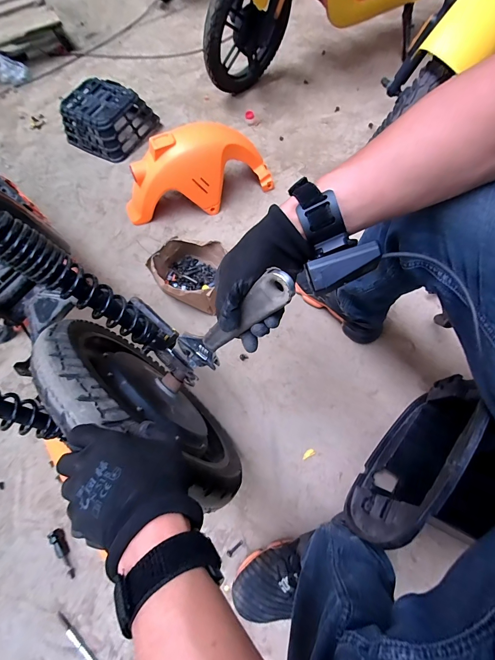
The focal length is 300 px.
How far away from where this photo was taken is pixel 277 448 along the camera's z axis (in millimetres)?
634

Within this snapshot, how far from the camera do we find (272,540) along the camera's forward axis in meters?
0.567

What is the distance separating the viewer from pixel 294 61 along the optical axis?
1307 mm

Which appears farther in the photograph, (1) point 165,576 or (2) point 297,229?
(2) point 297,229

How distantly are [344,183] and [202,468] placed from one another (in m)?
0.341

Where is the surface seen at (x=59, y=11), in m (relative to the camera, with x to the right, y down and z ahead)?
(-1.056, -1.790, 1.695)

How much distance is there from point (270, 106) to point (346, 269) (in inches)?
47.22

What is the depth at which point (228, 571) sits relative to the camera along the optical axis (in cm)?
54.7

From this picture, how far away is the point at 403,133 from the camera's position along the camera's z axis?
0.811ft

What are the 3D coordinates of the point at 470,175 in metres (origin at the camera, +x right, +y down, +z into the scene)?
(0.185, -0.128, 0.250)

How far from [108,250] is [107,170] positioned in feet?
1.214

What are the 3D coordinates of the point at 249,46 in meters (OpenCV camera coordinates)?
(0.006, -0.997, 1.061)

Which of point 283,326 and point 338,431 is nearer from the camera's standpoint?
point 338,431

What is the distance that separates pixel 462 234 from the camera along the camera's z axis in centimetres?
29.3

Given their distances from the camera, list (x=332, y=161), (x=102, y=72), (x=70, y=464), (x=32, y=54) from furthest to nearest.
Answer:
(x=32, y=54)
(x=102, y=72)
(x=332, y=161)
(x=70, y=464)

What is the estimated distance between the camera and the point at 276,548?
1.687 feet

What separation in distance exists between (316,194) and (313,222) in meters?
0.025

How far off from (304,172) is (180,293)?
24.13 inches

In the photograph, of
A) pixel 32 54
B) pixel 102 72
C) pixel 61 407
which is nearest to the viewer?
pixel 61 407

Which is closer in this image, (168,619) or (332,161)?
(168,619)

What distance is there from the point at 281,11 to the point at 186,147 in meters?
0.652

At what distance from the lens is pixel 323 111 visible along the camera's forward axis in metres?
1.125

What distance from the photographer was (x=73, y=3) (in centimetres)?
176.6
